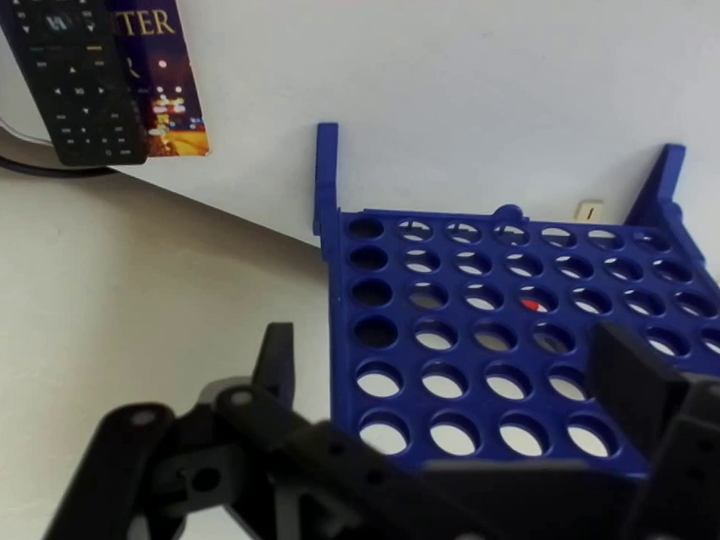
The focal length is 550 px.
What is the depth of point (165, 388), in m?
0.38
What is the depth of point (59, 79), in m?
0.31
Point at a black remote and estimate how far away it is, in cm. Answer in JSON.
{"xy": [58, 31], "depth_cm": 29.6}
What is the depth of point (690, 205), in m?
0.46
